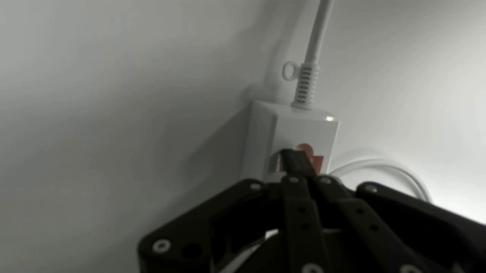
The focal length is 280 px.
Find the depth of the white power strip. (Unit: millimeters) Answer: 166 mm.
